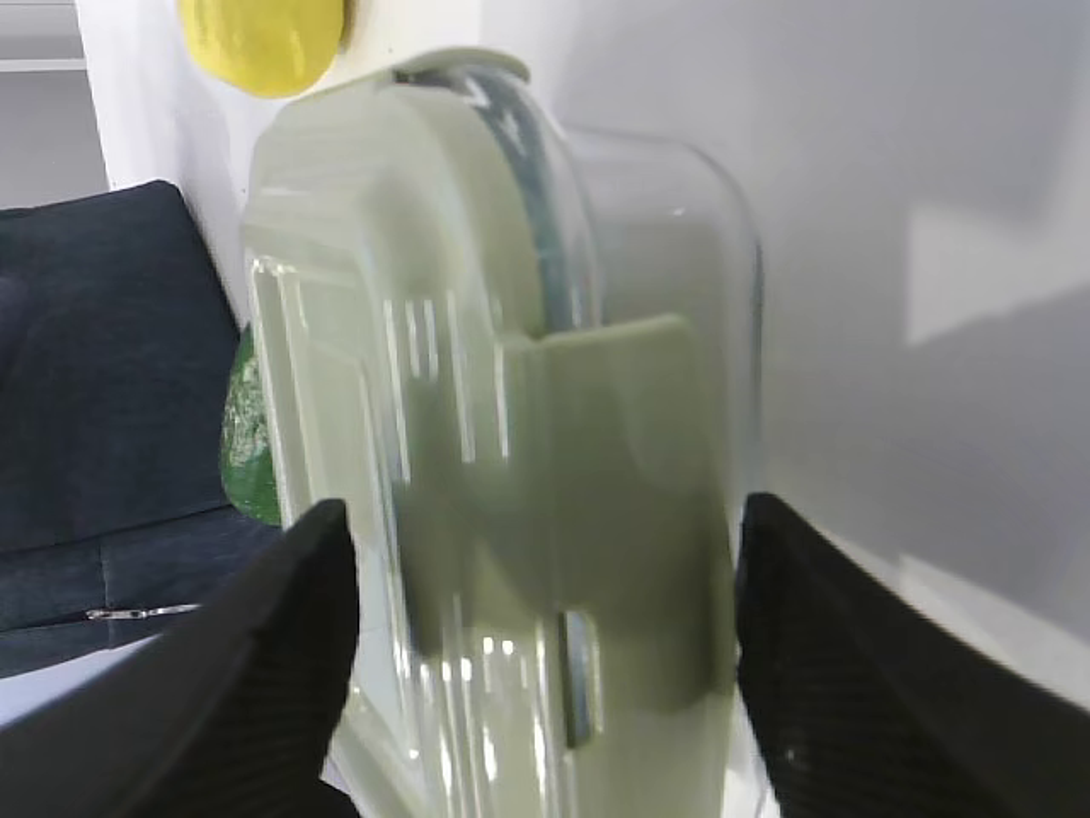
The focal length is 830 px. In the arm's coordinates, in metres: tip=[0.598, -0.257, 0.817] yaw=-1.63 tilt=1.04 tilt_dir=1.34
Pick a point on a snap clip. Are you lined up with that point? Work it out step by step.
Snap clip: at (631, 513)
Going straight down, the gripper lands at: (541, 555)
Error right in the picture ≈ 0.023 m
Error up in the picture ≈ 0.016 m
Picture right, in the arm's axes = (cos(yaw), sin(yaw)) = (cos(-1.63), sin(-1.63)) = (-0.059, -0.998)
Picture up, in the arm's axes = (-sin(yaw), cos(yaw)) = (0.998, -0.059)
Move = error right × picture right + error up × picture up = 0.023 × (-0.059, -0.998) + 0.016 × (0.998, -0.059) = (0.015, -0.024) m
Goal = tip + move = (0.598, -0.257) + (0.015, -0.024) = (0.613, -0.281) m
Length of the move = √(0.015² + (-0.024)²) = 0.028 m
Lined up (within 0.02 m)? 0.028 ≥ 0.02, so no
